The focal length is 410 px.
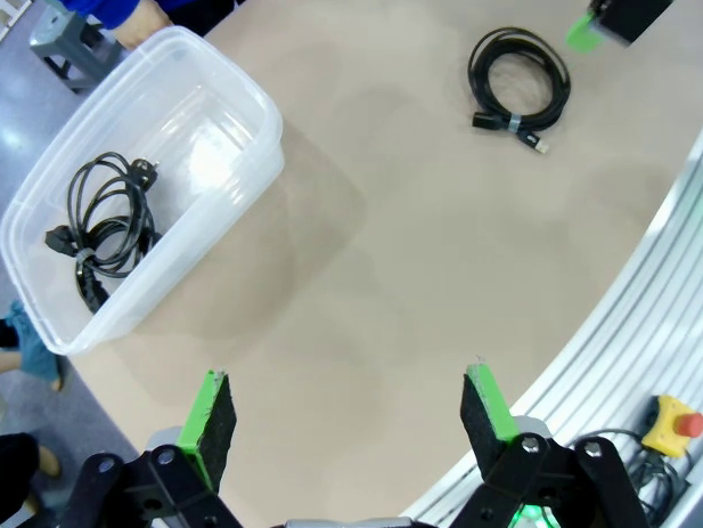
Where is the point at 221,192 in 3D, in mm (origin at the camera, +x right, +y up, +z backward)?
(-114, 63, -347)

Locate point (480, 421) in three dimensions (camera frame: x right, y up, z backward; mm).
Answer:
(40, -48, -117)

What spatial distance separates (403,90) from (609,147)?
258mm

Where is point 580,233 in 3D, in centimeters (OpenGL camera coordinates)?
(25.4, 3.5, -40.9)

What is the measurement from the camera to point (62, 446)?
137.1cm

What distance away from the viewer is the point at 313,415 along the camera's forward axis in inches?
16.36

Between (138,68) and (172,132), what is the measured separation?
0.330 feet

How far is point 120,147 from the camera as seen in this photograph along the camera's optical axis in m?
0.44

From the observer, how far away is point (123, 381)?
44.2cm

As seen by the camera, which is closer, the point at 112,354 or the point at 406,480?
the point at 406,480

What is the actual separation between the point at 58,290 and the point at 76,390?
1.35 meters

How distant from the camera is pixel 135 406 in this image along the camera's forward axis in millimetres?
436

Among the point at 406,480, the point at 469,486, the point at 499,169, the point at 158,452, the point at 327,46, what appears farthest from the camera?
the point at 469,486

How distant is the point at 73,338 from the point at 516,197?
508 mm

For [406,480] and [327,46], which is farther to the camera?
[327,46]

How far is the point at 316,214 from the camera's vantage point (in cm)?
44.2

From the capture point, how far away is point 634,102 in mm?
420

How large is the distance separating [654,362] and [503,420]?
1.969 feet

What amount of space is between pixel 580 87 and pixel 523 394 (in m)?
0.38

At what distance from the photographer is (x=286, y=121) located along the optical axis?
46.0cm

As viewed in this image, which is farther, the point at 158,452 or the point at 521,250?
the point at 521,250

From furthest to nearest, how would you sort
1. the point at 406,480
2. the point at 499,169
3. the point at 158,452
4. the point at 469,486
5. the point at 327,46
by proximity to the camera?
the point at 469,486, the point at 327,46, the point at 499,169, the point at 406,480, the point at 158,452

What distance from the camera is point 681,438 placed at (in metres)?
0.42
